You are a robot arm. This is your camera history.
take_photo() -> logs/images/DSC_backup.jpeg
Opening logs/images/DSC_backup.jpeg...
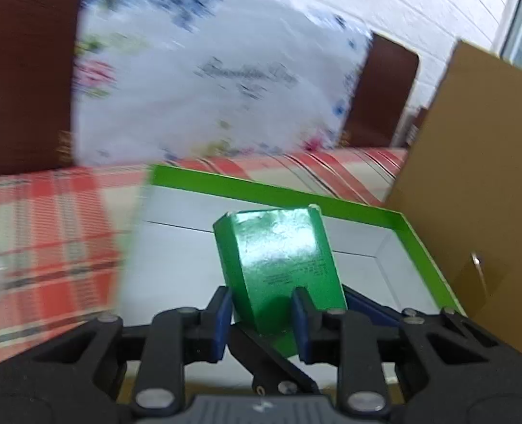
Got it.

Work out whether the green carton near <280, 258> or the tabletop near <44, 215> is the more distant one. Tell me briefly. The tabletop, it's more distant.
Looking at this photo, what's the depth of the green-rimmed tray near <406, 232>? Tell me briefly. 14.3 inches or so.
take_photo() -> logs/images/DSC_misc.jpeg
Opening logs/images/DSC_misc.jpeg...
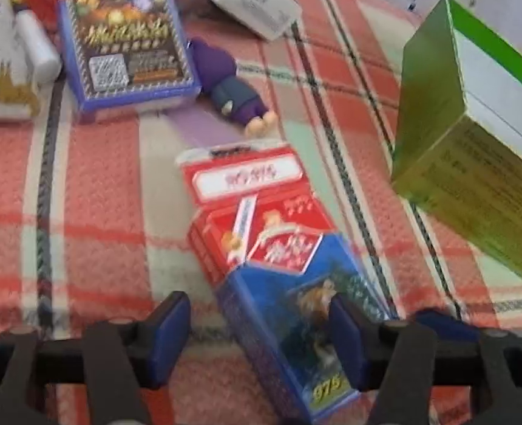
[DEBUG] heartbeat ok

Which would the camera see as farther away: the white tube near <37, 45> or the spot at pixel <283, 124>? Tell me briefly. The spot at pixel <283, 124> is further.
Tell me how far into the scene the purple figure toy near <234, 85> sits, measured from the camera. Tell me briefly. 8.7 inches from the camera.
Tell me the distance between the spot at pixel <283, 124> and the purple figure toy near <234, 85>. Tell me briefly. Estimated: 1.4 inches.
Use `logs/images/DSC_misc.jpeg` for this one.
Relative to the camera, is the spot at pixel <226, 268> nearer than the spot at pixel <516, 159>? yes
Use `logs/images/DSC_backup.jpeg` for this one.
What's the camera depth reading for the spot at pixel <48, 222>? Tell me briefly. The spot at pixel <48, 222> sits about 11.7 inches away.
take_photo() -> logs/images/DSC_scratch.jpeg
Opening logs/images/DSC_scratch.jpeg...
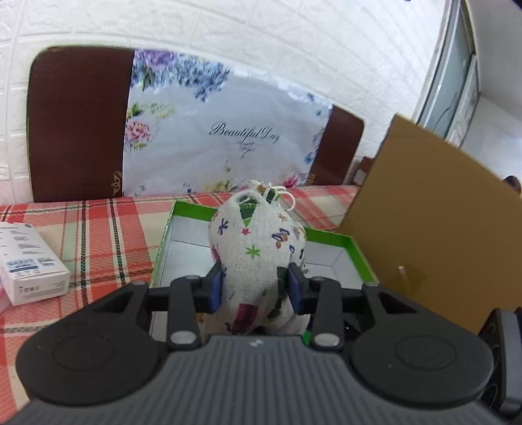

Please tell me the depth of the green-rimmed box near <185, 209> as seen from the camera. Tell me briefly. Roughly 11.7 inches.
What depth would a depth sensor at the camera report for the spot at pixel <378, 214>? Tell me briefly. Around 13.1 inches.
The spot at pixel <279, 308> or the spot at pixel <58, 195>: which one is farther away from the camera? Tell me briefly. Farther: the spot at pixel <58, 195>
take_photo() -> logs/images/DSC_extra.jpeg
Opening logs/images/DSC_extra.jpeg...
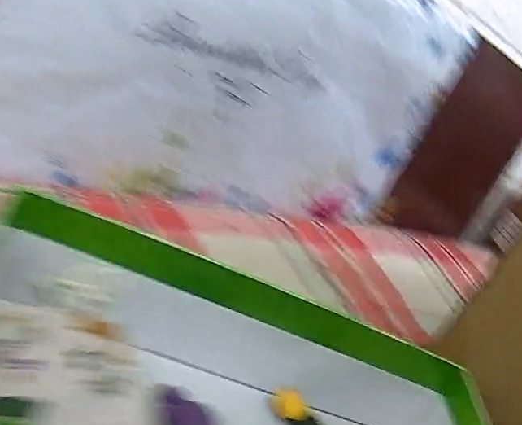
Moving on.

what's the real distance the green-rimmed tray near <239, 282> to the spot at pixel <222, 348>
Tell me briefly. 1.6 inches
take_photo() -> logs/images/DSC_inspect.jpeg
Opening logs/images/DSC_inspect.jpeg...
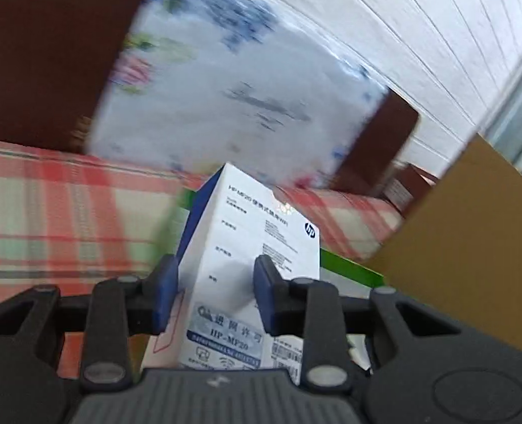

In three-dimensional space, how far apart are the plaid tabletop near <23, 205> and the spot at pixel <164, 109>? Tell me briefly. I'd say 8.1 inches.
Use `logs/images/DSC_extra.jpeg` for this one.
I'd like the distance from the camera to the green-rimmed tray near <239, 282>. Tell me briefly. About 11.8 inches from the camera.
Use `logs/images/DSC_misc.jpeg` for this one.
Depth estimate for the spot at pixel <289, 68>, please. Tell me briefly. Roughly 10.9 inches.
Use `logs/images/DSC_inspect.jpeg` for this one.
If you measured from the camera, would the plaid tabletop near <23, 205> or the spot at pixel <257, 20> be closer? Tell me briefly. The plaid tabletop near <23, 205> is the nearer one.
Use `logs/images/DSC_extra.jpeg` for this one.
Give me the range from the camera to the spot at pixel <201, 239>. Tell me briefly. 17.7 inches or so.
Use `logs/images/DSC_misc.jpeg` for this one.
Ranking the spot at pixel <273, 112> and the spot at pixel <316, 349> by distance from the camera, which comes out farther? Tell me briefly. the spot at pixel <273, 112>
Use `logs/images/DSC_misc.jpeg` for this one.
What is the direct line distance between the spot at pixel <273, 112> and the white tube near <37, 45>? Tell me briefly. My estimate is 5.1 inches.
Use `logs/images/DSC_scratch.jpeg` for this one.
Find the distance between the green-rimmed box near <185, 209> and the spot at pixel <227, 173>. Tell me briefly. About 8.1 inches, straight-line.
